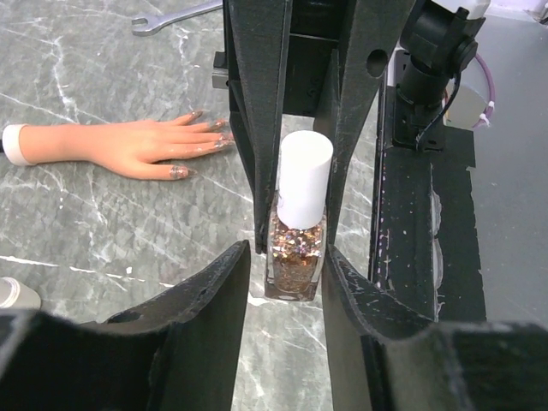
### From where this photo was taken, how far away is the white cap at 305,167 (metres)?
0.106 metres

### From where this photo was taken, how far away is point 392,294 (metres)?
0.386 metres

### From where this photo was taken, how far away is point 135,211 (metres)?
0.442 metres

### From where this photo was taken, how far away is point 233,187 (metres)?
0.459 metres

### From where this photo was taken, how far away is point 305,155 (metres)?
0.107 metres

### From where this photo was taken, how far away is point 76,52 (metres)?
0.586 metres

